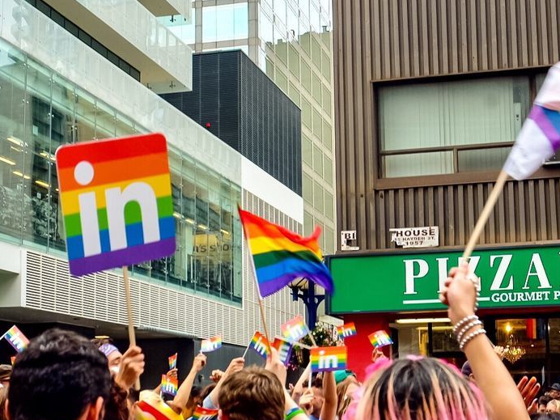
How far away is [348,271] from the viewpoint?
14.7 m

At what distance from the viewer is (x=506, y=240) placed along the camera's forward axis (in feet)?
46.7

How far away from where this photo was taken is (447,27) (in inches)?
593

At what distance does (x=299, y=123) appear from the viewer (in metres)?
54.4

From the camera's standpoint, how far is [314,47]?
63.9 meters

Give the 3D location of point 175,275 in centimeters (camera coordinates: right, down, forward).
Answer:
(-370, 232, 3421)

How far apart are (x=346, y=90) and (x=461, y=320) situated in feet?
42.7

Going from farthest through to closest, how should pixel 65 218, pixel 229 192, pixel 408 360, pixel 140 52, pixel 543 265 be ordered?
1. pixel 229 192
2. pixel 140 52
3. pixel 543 265
4. pixel 65 218
5. pixel 408 360

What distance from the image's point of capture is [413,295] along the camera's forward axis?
14.4 m

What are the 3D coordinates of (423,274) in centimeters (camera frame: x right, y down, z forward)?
(213, 96, 1436)

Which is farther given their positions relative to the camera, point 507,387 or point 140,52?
point 140,52

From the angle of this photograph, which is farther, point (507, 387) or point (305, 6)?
point (305, 6)

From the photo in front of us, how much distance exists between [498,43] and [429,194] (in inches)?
98.8

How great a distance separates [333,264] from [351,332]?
3.47 metres

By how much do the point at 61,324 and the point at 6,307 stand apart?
4.89 meters

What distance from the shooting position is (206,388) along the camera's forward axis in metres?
9.03

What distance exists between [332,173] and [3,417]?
202ft

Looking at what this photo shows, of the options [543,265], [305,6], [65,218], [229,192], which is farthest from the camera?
[305,6]

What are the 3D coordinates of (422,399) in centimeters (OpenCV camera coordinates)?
(33, 43, 220)

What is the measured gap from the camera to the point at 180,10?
123ft

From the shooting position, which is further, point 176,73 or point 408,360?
point 176,73

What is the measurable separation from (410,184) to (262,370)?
1041 centimetres

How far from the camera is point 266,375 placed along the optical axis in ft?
15.1
